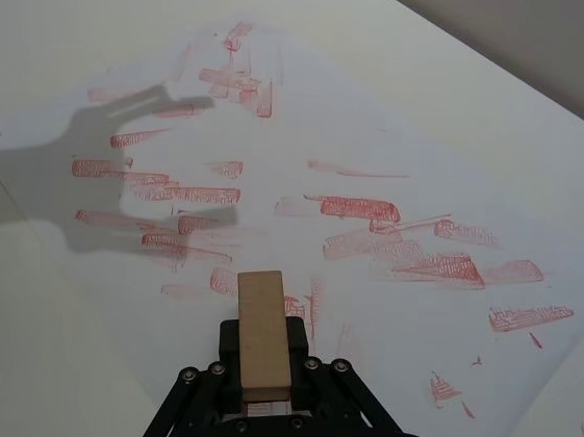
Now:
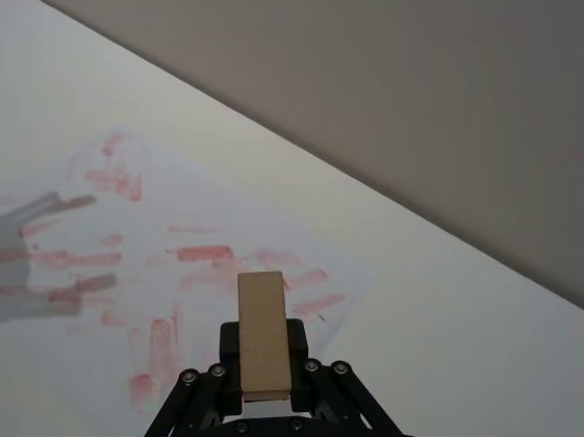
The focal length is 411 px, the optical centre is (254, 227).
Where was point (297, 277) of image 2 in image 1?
[494, 266]
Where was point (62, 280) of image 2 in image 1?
[161, 215]
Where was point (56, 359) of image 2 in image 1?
[146, 325]
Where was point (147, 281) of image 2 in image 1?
[275, 236]
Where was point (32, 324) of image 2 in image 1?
[119, 269]
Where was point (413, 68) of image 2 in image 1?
out of view
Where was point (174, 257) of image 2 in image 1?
[315, 207]
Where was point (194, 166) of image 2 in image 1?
[349, 80]
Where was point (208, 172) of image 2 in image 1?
[370, 90]
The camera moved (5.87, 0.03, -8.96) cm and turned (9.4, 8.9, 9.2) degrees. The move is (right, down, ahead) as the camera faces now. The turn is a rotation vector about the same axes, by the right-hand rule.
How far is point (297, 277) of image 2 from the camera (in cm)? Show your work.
Match in image 1: (494, 266)
Lens distortion: small
Corrected for the turn = (494, 266) rotated by (-9.4, -8.9, -9.2) degrees = (427, 298)
Parallax in x = 427 - 297 = 130 px
Pixels from centre = 427 - 254 = 173 px
Depth = (focal length × move right - pixels from centre × move ahead) / parallax = (411 × 5.87 - 173 × (-8.96)) / 130 = (2412.57 - (-1550.08)) / 130 = 3962.65 / 130 = 30.5 cm
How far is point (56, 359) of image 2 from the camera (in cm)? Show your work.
Match in image 1: (146, 325)
Lens distortion: small
Corrected for the turn = (146, 325) rotated by (-9.4, -8.9, -9.2) degrees = (91, 431)
Parallax in y = 431 - 359 = 72 px
Pixels from centre = 431 - 227 = 204 px
Depth = (focal length × move down - pixels from centre × move ahead) / parallax = (411 × 0.03 - 204 × (-8.96)) / 72 = (12.33 - (-1827.84)) / 72 = 1840.17 / 72 = 25.6 cm
